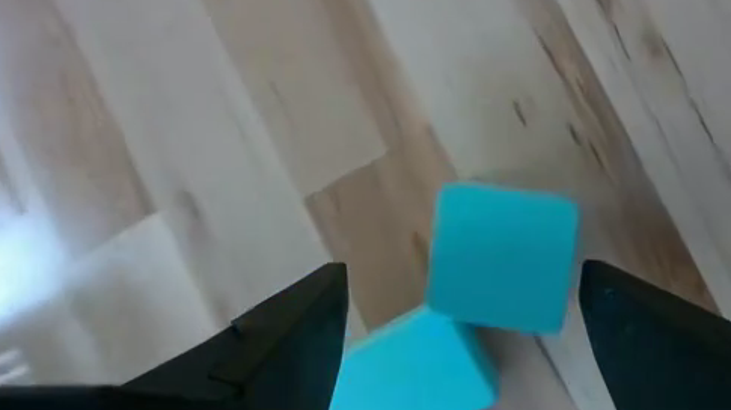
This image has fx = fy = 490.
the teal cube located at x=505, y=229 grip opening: 29 millimetres.
